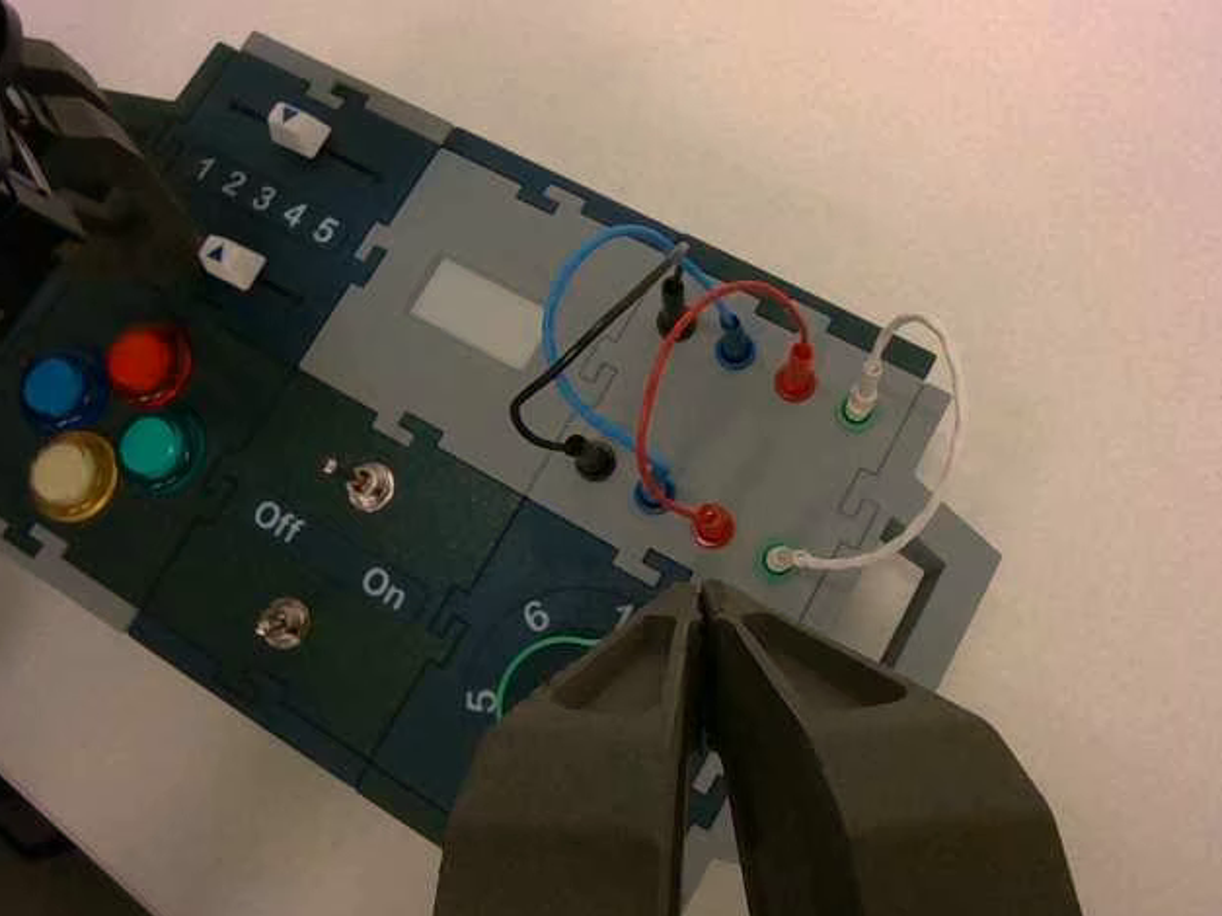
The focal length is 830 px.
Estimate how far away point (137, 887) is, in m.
0.348
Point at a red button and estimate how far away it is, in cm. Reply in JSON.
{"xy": [151, 361], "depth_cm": 29.4}
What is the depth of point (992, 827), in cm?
7.0
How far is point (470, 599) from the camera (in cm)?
27.4
